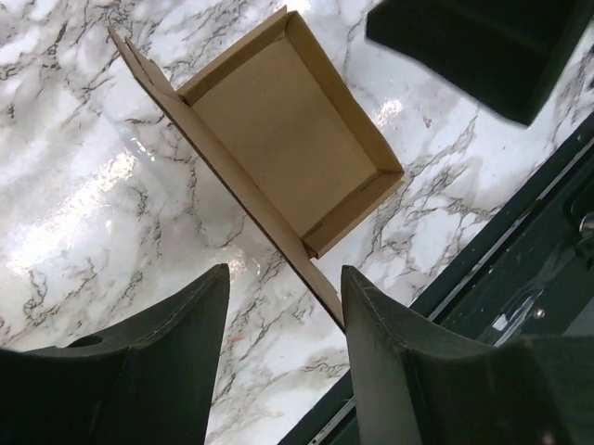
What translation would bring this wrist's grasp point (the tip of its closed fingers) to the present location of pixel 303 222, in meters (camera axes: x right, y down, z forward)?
(0.009, -0.022, 0.114)

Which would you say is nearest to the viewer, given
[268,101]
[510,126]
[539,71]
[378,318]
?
[378,318]

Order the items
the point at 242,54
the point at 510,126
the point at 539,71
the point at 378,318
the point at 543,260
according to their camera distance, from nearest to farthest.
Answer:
the point at 378,318 < the point at 539,71 < the point at 242,54 < the point at 510,126 < the point at 543,260

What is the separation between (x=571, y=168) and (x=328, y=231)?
0.258 m

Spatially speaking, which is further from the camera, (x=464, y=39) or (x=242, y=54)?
(x=242, y=54)

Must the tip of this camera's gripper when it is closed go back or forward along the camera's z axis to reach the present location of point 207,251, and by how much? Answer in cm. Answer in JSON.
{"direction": "forward", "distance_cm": 9.8}

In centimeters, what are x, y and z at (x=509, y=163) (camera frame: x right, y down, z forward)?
(18.4, -5.6, 31.6)

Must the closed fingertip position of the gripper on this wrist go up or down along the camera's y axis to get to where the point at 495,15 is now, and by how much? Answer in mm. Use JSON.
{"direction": "up", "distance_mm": 85}

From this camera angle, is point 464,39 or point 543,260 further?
point 543,260

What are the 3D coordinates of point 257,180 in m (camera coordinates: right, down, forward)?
(-0.029, -0.032, 0.249)

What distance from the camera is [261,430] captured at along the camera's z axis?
281 millimetres

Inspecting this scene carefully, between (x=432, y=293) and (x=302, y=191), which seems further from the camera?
(x=432, y=293)

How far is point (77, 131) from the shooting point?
8.38 inches

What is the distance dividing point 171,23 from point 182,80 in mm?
33

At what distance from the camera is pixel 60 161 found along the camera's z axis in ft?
0.697

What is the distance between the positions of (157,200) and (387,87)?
183 millimetres

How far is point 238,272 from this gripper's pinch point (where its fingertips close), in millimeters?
114

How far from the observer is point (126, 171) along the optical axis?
224 mm

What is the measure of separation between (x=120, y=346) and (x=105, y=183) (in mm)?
182

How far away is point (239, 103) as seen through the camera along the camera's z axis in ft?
0.780

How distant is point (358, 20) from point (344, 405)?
300 mm

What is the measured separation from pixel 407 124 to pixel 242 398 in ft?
0.799

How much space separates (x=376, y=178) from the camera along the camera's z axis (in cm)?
27.3

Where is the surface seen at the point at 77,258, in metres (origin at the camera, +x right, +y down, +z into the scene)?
(-0.137, 0.019, 0.223)

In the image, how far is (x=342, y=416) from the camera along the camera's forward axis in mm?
303

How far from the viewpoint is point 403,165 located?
0.284 meters

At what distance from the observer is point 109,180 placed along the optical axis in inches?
8.74
